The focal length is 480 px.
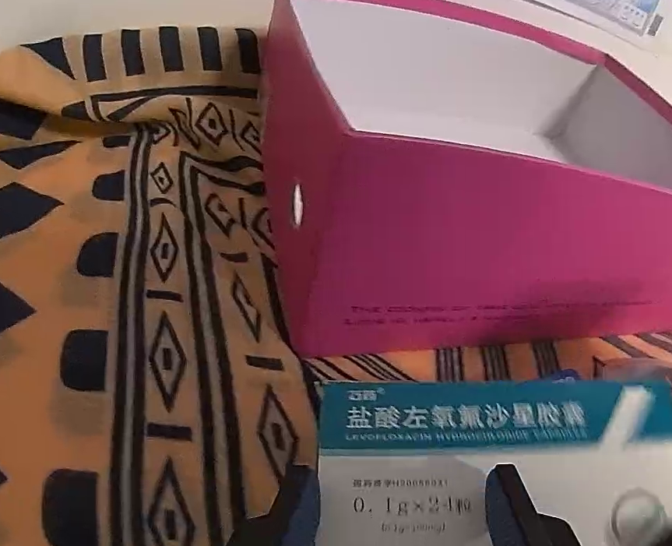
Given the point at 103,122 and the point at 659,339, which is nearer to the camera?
the point at 659,339

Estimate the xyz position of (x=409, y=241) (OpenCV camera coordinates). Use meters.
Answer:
(0.024, -0.011, 0.160)

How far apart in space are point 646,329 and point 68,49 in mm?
446

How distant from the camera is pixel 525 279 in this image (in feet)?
0.62

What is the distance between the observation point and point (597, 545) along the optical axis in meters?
0.09

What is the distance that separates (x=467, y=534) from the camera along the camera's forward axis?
0.10 metres

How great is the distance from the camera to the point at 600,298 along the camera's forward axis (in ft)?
0.70

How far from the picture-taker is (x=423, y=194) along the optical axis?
0.481ft

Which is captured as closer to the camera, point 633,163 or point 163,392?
point 163,392

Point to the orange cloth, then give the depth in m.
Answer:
(37,353), 0.177 m

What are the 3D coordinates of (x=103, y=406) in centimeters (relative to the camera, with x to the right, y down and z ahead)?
(-9.2, 4.7, 16.6)

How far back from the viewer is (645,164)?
12.80 inches

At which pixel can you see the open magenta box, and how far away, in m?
(520,244), 0.172 m

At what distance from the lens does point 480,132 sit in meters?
0.40

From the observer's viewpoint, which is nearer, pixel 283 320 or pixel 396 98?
pixel 283 320

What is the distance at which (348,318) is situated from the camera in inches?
7.31

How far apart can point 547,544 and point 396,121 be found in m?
0.35

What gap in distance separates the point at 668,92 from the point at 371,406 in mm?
576

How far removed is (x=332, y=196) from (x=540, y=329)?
0.456 ft
